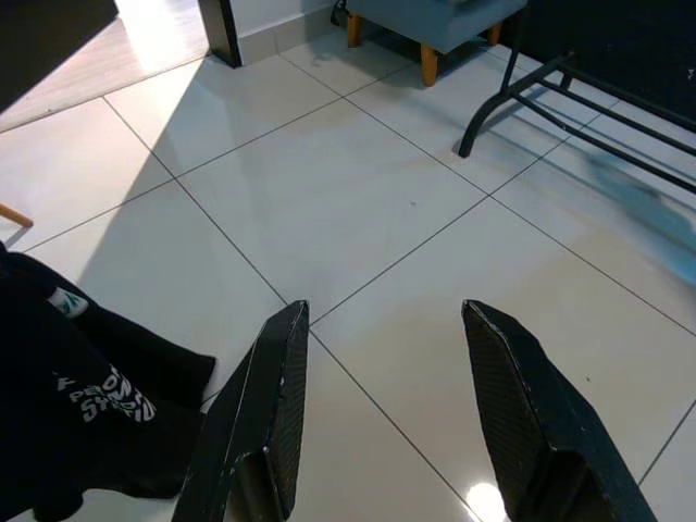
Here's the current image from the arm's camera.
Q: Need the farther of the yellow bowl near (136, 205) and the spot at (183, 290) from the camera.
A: not in frame
